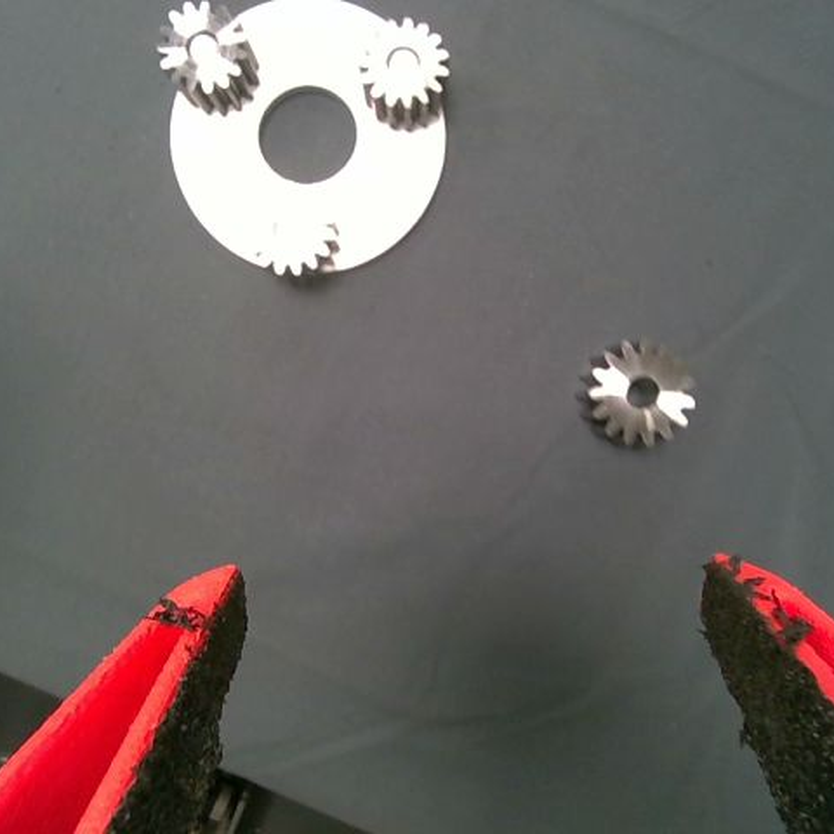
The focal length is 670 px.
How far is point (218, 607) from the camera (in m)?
0.083
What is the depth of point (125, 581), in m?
0.345
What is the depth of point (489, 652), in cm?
34.9
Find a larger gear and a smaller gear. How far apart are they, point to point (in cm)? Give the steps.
Larger gear: at (207, 59), depth ≈ 31.4 cm
Smaller gear: at (403, 68), depth ≈ 31.6 cm
Gap in the image plane ≈ 9.3 cm
Depth gap = 31.6 − 31.4 = 0.2 cm
Distance = √(gap in the image plane² + depth gap²) = √(9.3² + 0.2²) = 9.3 cm
